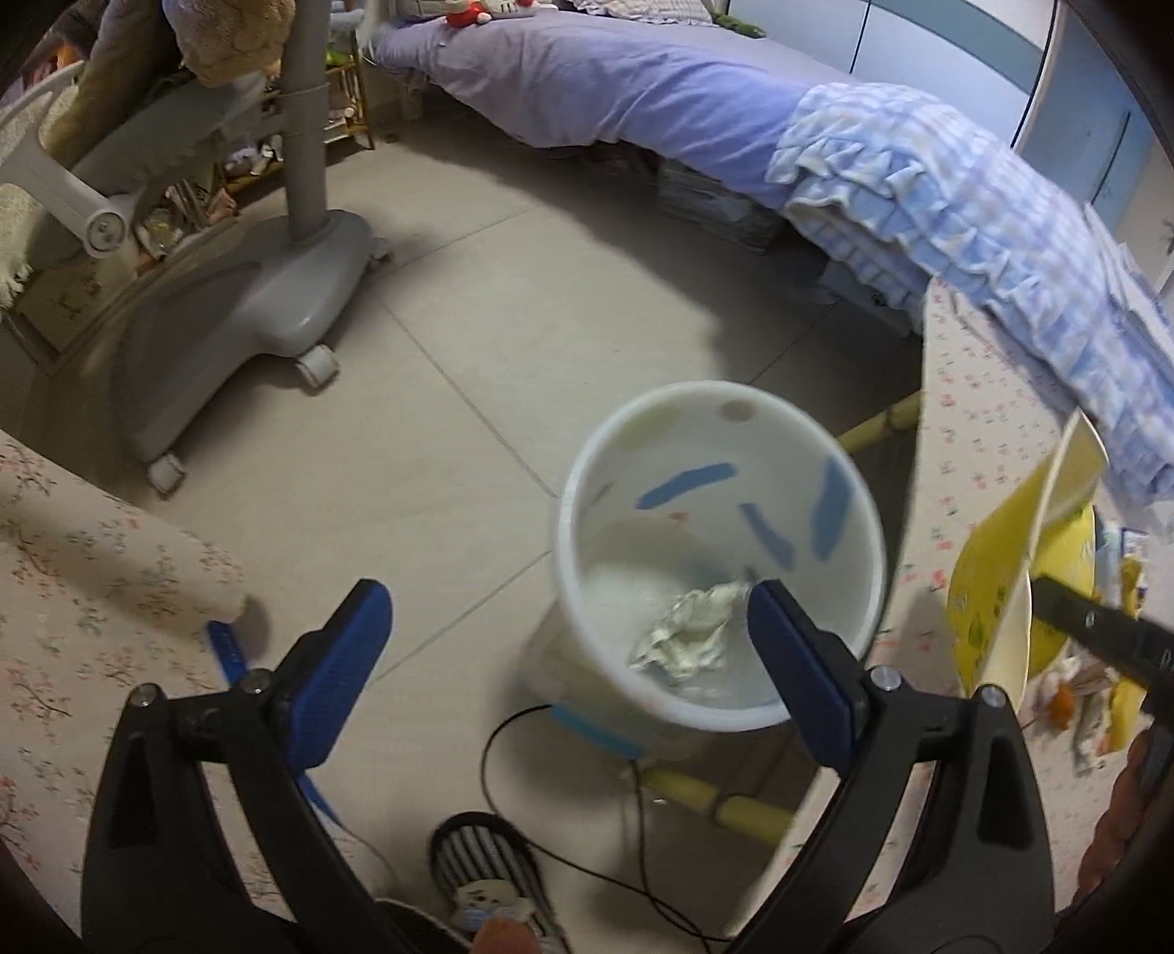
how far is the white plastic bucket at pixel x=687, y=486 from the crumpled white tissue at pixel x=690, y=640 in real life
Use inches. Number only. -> 4.6
